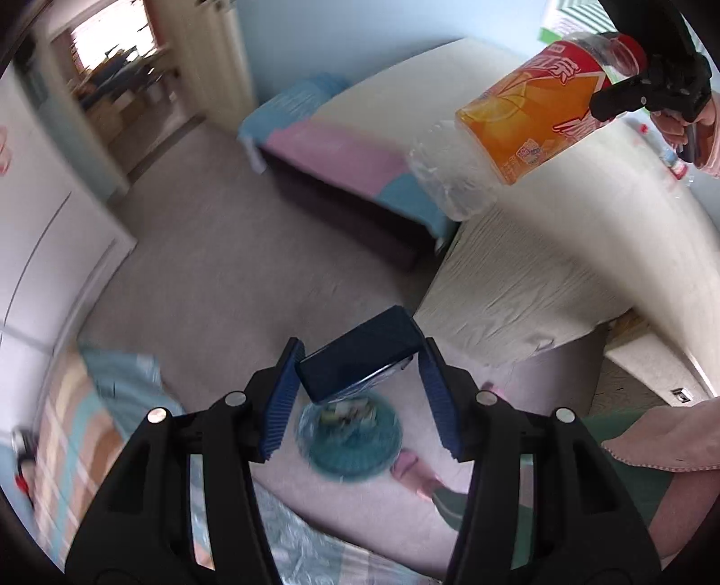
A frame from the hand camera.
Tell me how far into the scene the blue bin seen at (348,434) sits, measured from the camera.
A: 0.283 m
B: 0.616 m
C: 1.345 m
B
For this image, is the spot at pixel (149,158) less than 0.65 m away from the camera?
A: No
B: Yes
A
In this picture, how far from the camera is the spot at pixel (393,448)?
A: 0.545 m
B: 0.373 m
A
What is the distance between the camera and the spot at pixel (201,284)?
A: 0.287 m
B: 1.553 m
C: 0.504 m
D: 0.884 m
D
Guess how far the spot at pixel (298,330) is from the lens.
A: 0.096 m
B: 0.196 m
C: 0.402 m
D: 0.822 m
D
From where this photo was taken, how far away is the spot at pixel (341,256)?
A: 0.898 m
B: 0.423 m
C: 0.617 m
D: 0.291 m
A
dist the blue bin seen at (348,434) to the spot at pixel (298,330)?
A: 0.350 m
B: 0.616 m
A
